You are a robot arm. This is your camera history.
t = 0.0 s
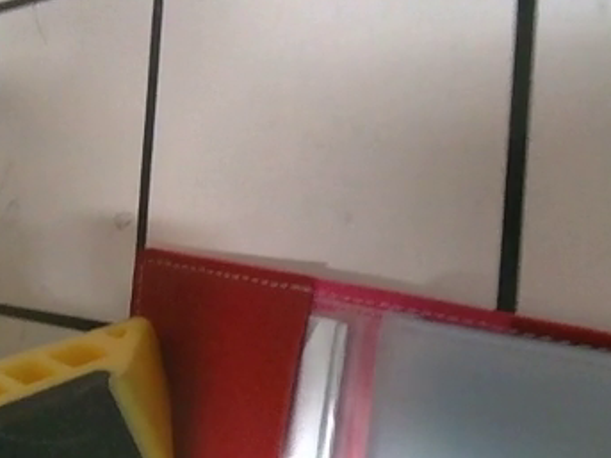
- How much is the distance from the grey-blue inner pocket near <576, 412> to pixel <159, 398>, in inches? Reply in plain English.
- The grey-blue inner pocket near <576, 412> and pixel <159, 398> are 3.5 inches apart.
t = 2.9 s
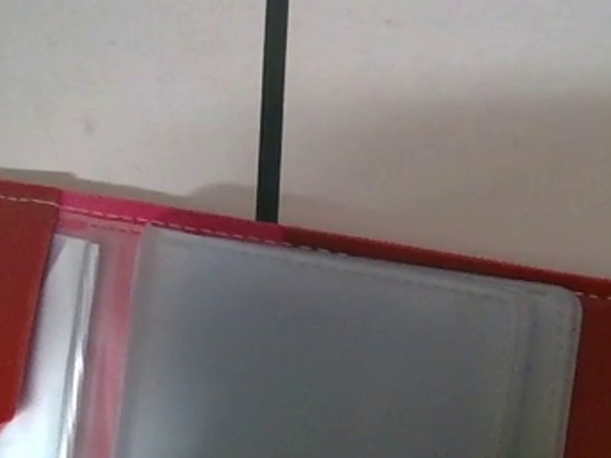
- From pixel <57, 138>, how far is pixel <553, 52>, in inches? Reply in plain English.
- A straight line from pixel <57, 138> to pixel <553, 52> would be 3.4 inches long.
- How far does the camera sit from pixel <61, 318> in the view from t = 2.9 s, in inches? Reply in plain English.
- Looking through the camera, pixel <61, 318> in the view from t = 2.9 s is about 4.8 inches away.
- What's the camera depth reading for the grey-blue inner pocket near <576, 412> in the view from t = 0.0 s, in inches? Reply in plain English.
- The grey-blue inner pocket near <576, 412> in the view from t = 0.0 s lies at roughly 4.6 inches from the camera.
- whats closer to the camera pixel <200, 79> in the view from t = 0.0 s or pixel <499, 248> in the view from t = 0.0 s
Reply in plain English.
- Between pixel <200, 79> in the view from t = 0.0 s and pixel <499, 248> in the view from t = 0.0 s, the one that comes first in depth is pixel <499, 248> in the view from t = 0.0 s.
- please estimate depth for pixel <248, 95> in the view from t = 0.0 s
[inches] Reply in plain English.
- The estimated depth of pixel <248, 95> in the view from t = 0.0 s from the camera is 6.6 inches.
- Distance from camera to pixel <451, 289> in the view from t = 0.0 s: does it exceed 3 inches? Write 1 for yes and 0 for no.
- 1
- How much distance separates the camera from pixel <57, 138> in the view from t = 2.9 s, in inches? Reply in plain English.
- From the lens, pixel <57, 138> in the view from t = 2.9 s is about 5.1 inches away.
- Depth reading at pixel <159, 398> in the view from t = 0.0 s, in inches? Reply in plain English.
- Relative to the camera, pixel <159, 398> in the view from t = 0.0 s sits at a depth of 6.3 inches.
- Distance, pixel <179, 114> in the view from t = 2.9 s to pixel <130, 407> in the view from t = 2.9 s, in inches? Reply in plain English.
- The direct distance between pixel <179, 114> in the view from t = 2.9 s and pixel <130, 407> in the view from t = 2.9 s works out to 1.9 inches.
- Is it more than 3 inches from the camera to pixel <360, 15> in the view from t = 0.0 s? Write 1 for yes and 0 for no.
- 1
